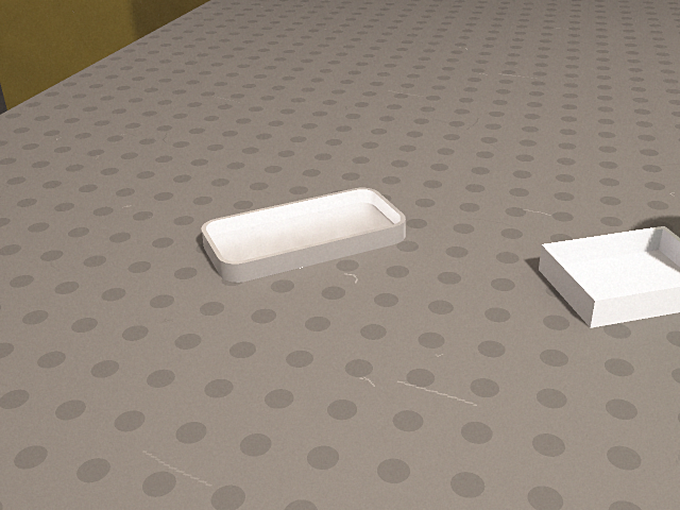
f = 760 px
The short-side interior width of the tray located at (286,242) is 4.5cm.
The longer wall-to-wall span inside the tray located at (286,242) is 9.5cm.
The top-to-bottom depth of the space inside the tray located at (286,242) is 0.8cm.
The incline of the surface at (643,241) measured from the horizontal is 90°.
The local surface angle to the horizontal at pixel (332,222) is 0°.
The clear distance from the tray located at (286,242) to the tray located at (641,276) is 7.0cm.
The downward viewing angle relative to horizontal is 31°.
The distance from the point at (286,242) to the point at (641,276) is 17.2cm.
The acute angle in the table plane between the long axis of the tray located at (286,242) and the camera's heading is 67°.
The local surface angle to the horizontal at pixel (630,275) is 0°.
